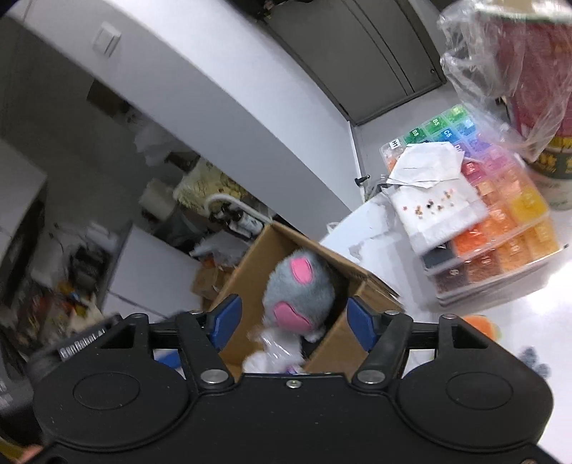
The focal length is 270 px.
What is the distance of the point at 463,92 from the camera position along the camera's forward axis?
164 millimetres

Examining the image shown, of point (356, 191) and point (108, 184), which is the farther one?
point (108, 184)

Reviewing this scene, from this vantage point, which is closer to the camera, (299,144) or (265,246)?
(265,246)

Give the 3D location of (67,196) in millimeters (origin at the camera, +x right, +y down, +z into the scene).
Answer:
(-1734, -299, 1464)

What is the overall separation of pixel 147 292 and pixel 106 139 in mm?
1225

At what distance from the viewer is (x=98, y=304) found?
1.177 meters

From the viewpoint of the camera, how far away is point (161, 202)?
1.606 meters

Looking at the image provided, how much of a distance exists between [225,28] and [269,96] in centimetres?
38.9

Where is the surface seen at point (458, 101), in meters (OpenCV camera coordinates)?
(0.946, -0.772, 1.173)

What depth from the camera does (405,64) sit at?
4.172 ft

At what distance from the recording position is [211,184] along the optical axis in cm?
96.9

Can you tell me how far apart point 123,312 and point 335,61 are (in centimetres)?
191.3

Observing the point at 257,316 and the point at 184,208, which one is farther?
the point at 184,208

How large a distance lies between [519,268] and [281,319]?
226 millimetres

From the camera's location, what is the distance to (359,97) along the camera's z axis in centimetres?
152.5

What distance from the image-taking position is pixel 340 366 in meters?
0.196

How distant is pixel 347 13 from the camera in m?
1.058

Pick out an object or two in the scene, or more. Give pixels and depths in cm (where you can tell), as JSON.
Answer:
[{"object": "toy", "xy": [299, 296], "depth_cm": 24.3}, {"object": "orange plush", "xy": [481, 327]}, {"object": "white worktop", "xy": [361, 235], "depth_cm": 34.0}]
